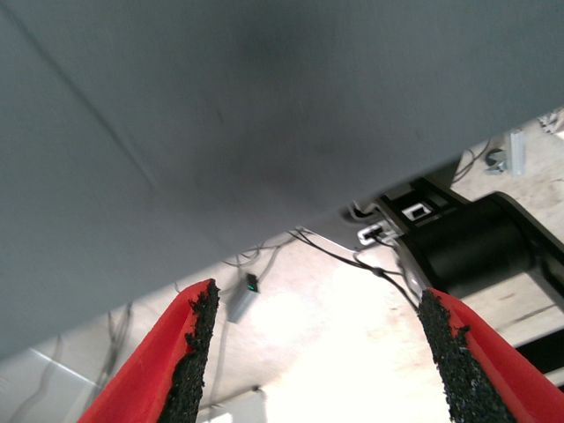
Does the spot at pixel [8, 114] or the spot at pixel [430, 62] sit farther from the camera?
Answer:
spot at pixel [430, 62]
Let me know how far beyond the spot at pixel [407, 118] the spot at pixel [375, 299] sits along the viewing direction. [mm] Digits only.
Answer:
1390
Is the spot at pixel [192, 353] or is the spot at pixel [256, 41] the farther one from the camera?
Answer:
spot at pixel [256, 41]
